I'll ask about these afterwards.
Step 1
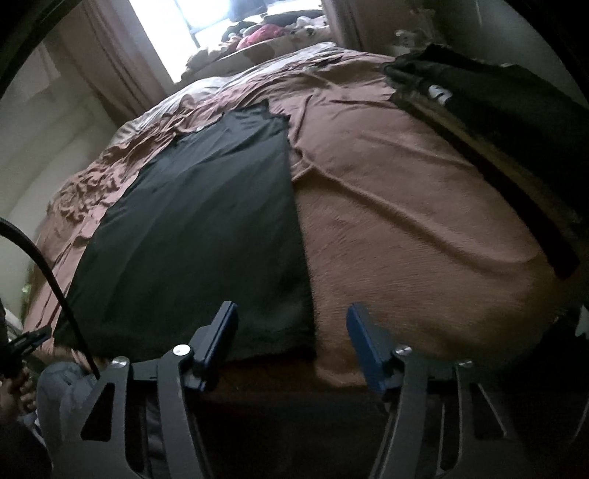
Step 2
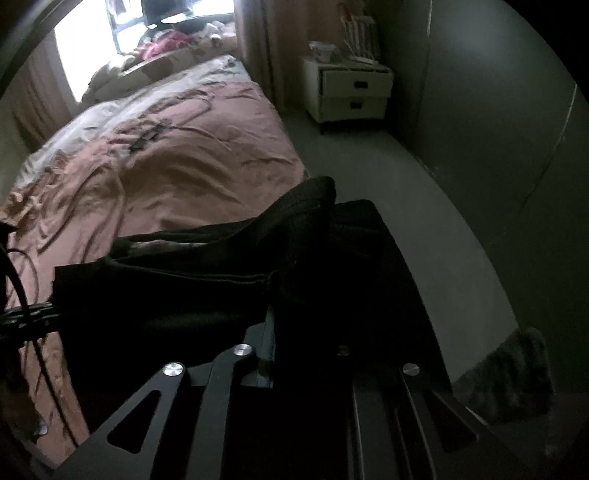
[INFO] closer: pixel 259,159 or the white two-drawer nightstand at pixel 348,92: Pixel 259,159
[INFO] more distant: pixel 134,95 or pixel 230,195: Pixel 134,95
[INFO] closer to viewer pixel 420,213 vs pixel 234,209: Pixel 234,209
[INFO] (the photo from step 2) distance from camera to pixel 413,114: 1044mm
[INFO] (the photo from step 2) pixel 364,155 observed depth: 1193mm
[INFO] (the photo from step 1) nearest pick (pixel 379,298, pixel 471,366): Pixel 471,366
